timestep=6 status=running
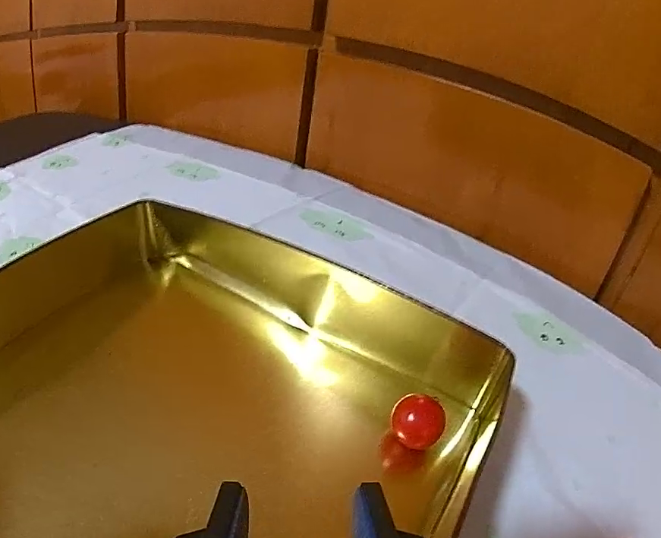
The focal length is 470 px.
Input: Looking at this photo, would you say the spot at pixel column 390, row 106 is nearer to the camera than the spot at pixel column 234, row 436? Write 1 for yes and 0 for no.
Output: 0
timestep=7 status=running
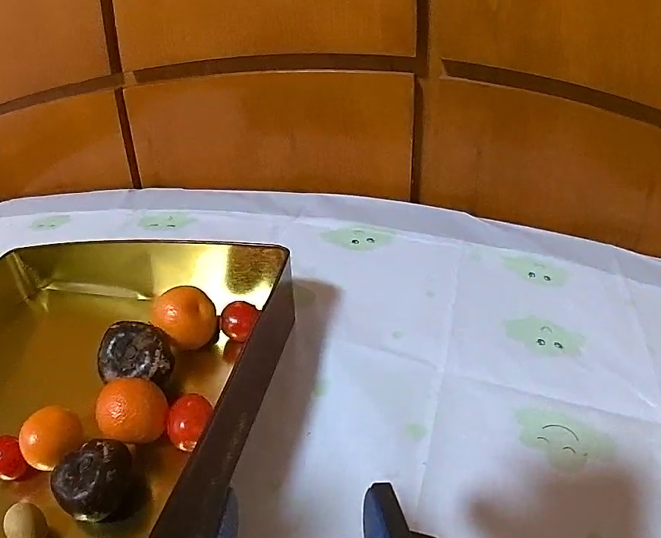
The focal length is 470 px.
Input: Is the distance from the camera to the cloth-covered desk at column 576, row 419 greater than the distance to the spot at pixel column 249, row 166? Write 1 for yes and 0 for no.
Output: 0
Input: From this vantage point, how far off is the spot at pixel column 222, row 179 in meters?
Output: 0.582 m
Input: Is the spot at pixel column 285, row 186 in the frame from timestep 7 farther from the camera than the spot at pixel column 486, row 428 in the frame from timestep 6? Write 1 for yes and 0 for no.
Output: 1
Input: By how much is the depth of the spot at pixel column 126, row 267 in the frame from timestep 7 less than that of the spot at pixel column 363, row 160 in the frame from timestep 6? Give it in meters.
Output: 0.175 m
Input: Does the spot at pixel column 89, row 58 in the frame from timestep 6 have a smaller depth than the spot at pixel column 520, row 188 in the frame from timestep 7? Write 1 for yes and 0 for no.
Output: 0
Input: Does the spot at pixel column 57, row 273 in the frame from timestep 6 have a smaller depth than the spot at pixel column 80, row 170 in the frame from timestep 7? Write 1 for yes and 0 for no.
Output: 1
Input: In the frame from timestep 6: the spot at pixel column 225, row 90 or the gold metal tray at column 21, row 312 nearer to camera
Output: the gold metal tray at column 21, row 312
